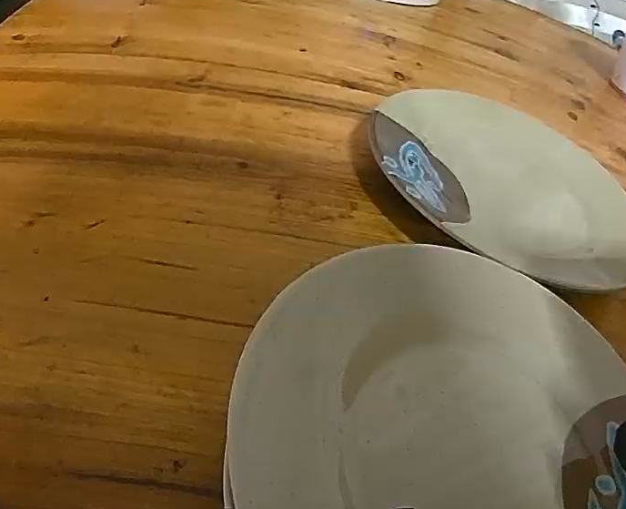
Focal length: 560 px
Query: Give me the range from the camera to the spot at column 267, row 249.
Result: 211 mm, roughly.
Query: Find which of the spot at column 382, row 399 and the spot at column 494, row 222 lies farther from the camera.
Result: The spot at column 494, row 222 is further.
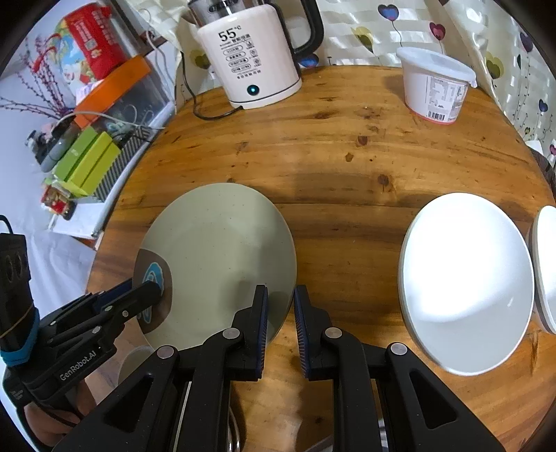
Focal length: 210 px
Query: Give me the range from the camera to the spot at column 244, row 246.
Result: 155 mm, roughly.
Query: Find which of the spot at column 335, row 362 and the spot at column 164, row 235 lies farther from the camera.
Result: The spot at column 164, row 235 is further.
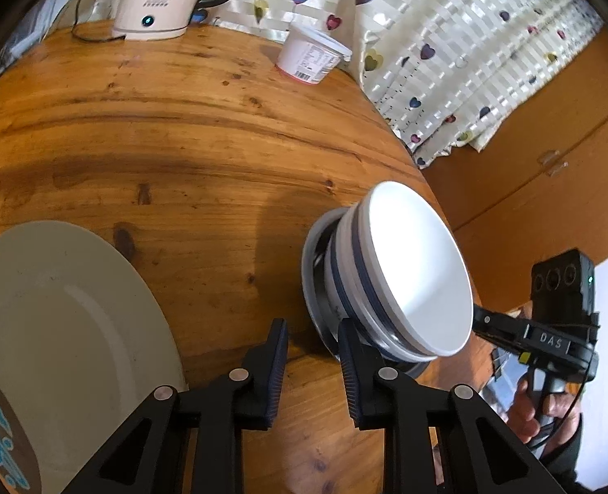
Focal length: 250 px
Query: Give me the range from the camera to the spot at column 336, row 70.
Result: 539 mm, roughly.
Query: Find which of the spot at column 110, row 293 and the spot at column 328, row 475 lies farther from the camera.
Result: The spot at column 328, row 475 is further.
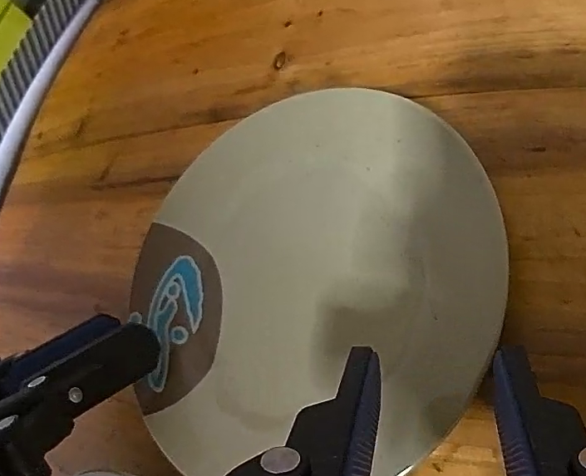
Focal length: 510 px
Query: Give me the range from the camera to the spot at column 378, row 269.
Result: 161 mm, roughly.
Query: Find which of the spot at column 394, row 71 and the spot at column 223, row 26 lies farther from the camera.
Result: The spot at column 223, row 26 is further.
